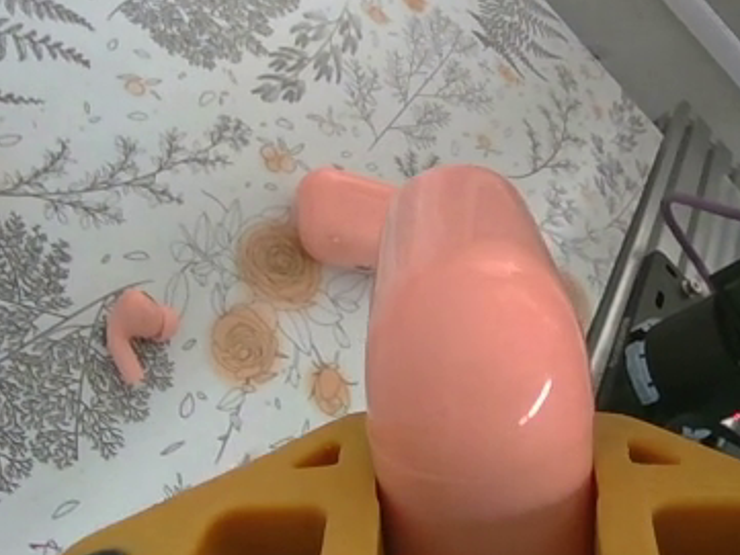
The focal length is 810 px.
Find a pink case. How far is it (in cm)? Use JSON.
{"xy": [476, 365], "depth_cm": 6.7}
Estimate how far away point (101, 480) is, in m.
0.243
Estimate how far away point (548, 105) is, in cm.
55.6
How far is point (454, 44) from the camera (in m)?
0.517
